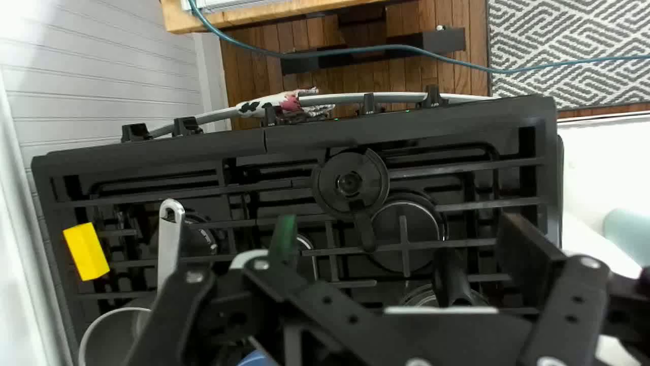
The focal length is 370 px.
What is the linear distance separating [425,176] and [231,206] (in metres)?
0.28

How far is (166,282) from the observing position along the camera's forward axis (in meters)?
0.11

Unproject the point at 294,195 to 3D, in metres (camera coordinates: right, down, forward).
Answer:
(-0.046, 0.016, 0.531)

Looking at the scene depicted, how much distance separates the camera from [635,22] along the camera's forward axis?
1.24 meters

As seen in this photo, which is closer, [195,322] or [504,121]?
[195,322]

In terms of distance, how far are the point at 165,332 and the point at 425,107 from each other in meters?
0.47

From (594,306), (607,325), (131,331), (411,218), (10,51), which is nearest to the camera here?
(594,306)

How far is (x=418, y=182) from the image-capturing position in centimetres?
52.7

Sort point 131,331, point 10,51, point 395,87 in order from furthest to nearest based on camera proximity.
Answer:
point 395,87, point 10,51, point 131,331

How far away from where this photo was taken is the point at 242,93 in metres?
1.48

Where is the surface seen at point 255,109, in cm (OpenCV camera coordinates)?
(-12.5, -13.3, 65.3)

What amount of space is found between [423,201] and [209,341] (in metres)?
0.45

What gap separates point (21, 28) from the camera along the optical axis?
652 millimetres

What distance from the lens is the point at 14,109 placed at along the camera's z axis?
0.63 meters

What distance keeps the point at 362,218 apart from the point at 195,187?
10.05 inches

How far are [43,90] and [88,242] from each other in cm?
33.7

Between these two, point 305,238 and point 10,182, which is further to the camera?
point 10,182

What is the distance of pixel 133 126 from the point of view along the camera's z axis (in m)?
0.62

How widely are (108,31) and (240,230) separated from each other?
0.65 metres

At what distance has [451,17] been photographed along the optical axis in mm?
1324

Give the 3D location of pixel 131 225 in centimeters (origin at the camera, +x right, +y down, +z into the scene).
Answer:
(-31.0, 6.5, 59.1)

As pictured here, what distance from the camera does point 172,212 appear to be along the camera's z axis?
433 millimetres

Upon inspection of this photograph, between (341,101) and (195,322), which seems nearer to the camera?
(195,322)
